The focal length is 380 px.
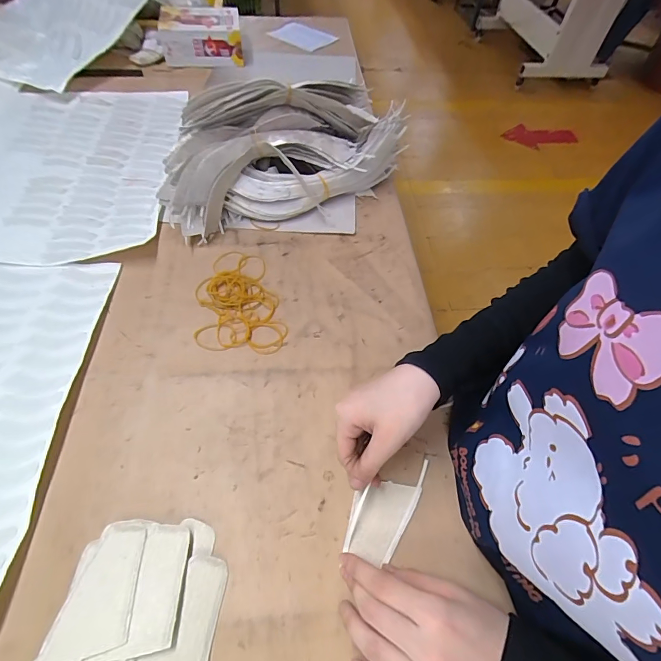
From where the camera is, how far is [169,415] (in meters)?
0.39

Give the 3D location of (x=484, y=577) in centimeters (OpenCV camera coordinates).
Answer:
(12.8, 20.7, 32.1)

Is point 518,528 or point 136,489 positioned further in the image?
point 136,489

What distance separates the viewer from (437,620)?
0.838 ft

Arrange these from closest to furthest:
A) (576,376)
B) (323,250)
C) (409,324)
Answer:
1. (576,376)
2. (409,324)
3. (323,250)

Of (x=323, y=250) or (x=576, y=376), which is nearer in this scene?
(x=576, y=376)

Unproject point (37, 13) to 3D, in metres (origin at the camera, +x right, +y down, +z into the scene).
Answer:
(-0.626, -0.677, 0.819)

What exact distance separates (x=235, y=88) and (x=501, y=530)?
55.1cm

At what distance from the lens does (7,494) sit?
32.8cm

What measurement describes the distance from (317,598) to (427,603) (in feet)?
0.30

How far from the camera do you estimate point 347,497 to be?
353 millimetres

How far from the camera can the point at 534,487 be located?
0.851ft

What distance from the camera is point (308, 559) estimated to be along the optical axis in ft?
1.06

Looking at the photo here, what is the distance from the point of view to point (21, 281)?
0.46 metres

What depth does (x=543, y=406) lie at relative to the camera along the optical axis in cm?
25.9

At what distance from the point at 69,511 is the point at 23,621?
0.07 meters

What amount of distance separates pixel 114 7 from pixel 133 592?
101.2 centimetres

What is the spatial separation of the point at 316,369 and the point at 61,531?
263 mm

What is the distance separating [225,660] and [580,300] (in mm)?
353

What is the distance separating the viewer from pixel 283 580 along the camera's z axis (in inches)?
12.27

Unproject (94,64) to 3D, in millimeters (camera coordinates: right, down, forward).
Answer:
(-467, -525, 758)

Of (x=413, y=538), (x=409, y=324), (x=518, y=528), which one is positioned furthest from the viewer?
(x=409, y=324)

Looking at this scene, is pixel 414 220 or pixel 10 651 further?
pixel 414 220
